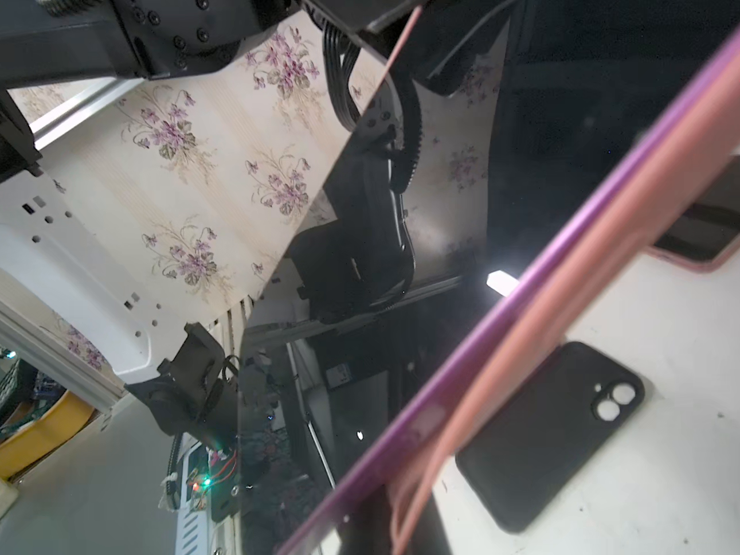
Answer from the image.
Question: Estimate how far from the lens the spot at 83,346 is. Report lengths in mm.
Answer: It's 710 mm away.

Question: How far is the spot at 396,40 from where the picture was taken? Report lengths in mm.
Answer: Approximately 111 mm.

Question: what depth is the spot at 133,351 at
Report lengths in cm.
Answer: 38.5 cm, roughly.

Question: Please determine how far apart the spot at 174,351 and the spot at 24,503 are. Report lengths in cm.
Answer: Around 49.8 cm, point to point.

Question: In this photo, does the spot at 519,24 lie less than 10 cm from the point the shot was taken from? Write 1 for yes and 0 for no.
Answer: 1

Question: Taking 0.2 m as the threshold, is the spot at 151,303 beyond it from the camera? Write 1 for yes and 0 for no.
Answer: 1

